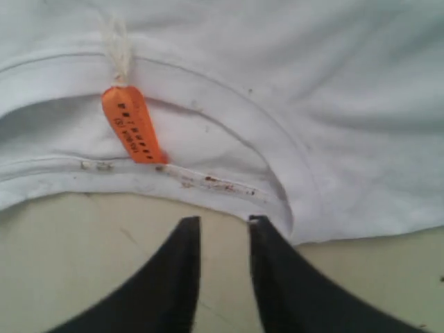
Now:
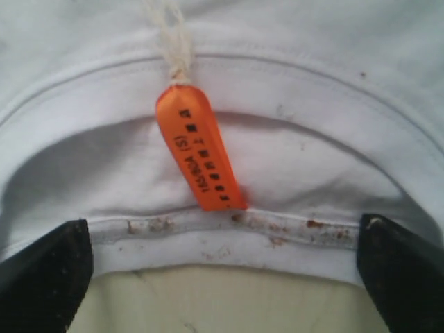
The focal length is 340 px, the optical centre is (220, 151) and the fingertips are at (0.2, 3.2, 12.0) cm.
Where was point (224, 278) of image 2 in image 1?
[150, 204]
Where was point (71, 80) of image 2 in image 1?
[40, 60]
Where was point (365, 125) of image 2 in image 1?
[249, 122]
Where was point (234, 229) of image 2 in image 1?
[158, 174]
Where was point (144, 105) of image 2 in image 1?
[95, 87]
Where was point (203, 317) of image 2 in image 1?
[134, 226]
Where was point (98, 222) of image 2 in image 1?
[58, 158]
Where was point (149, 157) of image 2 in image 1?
[98, 121]
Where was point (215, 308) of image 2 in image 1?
[143, 221]
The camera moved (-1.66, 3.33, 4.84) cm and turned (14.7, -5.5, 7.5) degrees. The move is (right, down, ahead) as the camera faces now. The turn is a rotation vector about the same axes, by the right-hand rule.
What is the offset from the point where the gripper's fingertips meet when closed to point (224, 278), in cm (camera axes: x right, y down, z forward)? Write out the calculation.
In image 1: (150, 204)
Lens distortion: small
Without the rotation = (150, 204) rotated by (-14.7, 5.5, -7.5) degrees = (193, 305)
Shift in x = 193 - 224 = -31 px
Pixels from centre = 193 - 220 = -27 px
Depth = (focal length * move right - pixels from centre * move ahead) / shift = (340 * (-1.66) - (-27) * 4.84) / (-31) = (-564.4 - (-130.68)) / (-31) = -433.72 / (-31) = 14.0 cm
Right of the camera = (x - centre x) * depth / focal length = (224 - 220) * 14.0 / 340 = 0.2 cm
Down from the camera = (y - centre y) * depth / focal length = (278 - 151) * 14.0 / 340 = 5.2 cm
Offset = (right, down, depth) - fingertips = (0.2, 5.2, 14.0) - (0.2, 3.2, 12.0) = (0.0, 2.0, 2.0) cm
Between the fingers? no
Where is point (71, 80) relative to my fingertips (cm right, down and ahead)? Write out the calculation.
In image 1: (40, 60)
Lens distortion: small
Without the rotation = (40, 60) rotated by (-14.7, 5.5, -7.5) degrees = (80, 171)
Shift in y = 171 - 80 = 91 px
Pixels from centre = 171 - 151 = 20 px
Depth = (focal length * move down - pixels from centre * move ahead) / shift = (340 * 3.33 - 20 * 4.84) / 91 = (1132.2 - 96.8) / 91 = 1035.4 / 91 = 11.4 cm
Right of the camera = (x - centre x) * depth / focal length = (71 - 220) * 11.4 / 340 = -5.0 cm
Down from the camera = (y - centre y) * depth / focal length = (80 - 151) * 11.4 / 340 = -2.4 cm
Offset = (right, down, depth) - fingertips = (-5.0, -2.4, 11.4) - (0.2, 3.2, 12.0) = (-5.2, -5.6, -0.6) cm
Between the fingers? no
